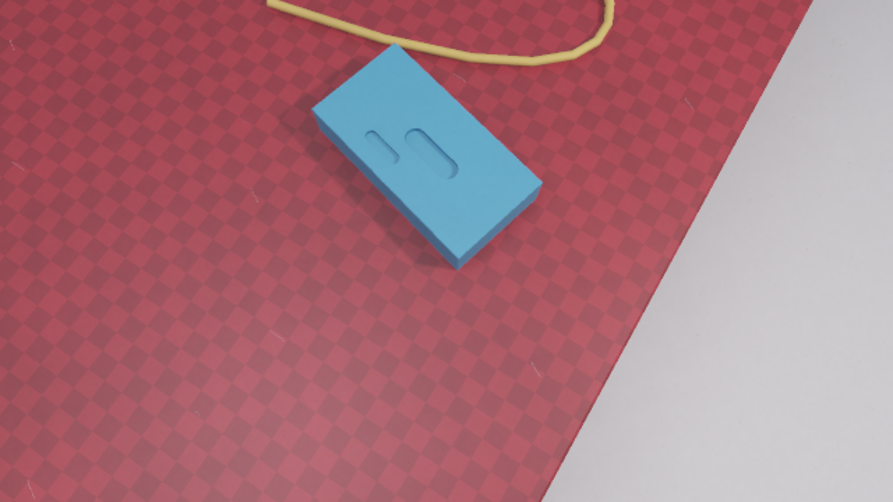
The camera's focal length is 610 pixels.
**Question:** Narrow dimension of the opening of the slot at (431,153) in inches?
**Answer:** 0.5

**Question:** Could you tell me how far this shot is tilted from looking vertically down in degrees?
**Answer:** 16

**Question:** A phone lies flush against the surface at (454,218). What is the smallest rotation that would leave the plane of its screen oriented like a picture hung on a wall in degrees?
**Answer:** 90

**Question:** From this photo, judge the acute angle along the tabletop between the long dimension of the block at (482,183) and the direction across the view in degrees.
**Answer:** 47

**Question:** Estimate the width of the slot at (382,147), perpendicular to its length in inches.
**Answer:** 0.3

